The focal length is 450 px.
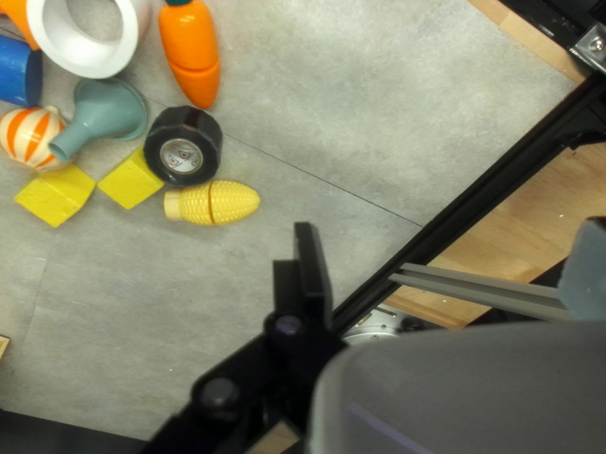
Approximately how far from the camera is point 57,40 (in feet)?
0.882

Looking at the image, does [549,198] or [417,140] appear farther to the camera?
[549,198]

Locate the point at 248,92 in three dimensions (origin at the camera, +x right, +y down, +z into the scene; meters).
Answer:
(-0.041, -0.099, 0.333)

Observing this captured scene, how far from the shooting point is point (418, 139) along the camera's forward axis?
0.363 metres

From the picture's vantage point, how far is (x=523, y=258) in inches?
17.76

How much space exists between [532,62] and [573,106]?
4.3 centimetres

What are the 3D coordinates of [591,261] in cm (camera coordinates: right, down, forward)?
(8.9, 1.1, 14.5)

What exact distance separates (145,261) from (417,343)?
422mm

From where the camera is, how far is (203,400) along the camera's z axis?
92 mm

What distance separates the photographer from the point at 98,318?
530mm

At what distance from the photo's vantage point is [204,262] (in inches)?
18.18

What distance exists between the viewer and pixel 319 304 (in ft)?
0.365

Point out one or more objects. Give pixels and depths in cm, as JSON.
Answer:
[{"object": "toy corn", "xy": [213, 203], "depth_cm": 36.4}, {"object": "carrot", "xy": [190, 50], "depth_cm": 28.0}, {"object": "black roll", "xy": [198, 125], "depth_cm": 32.2}]

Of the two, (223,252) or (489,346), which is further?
(223,252)

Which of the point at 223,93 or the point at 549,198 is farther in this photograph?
the point at 549,198

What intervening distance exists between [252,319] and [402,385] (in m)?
0.470

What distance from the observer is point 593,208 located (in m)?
0.409

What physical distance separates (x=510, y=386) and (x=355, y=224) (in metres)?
0.354
